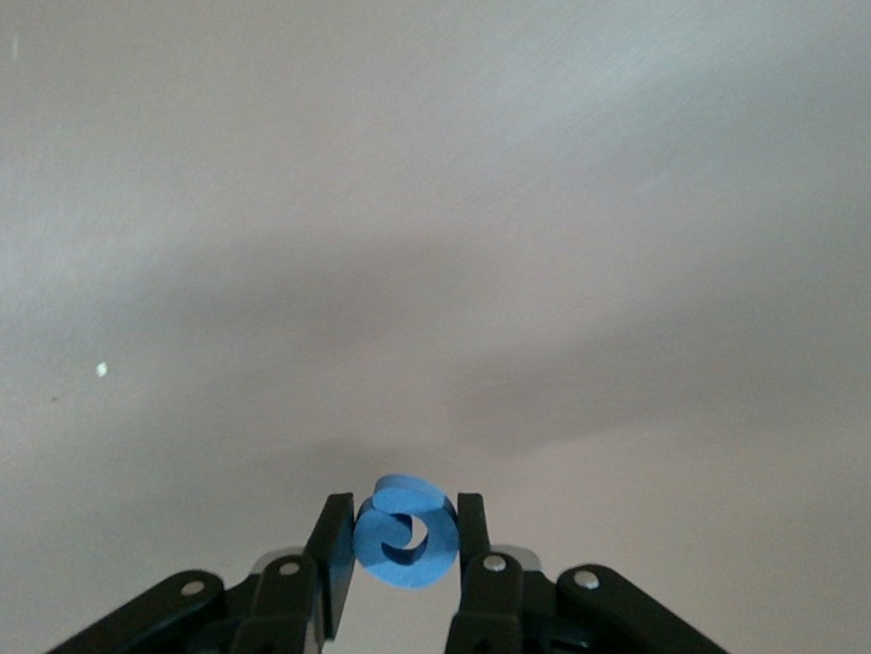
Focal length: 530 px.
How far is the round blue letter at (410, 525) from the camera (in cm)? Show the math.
Real size ~ 3.2 cm
Endpoints: (390, 585), (425, 482)
Size in the image = sqrt((425 - 390)**2 + (585 - 482)**2) = 109 px
Distance = focal length * real size / size in the image = 530 * 3.2 / 109 = 15.6 cm
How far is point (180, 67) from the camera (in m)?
0.181
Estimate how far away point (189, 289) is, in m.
0.200
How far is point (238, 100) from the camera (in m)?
0.185
